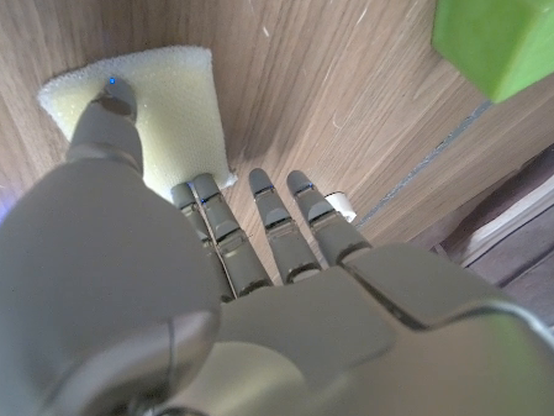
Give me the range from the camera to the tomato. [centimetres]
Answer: I can't tell, because I don't see any tomato.
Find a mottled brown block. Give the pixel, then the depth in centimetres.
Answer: No mottled brown block in view, so I can't say.
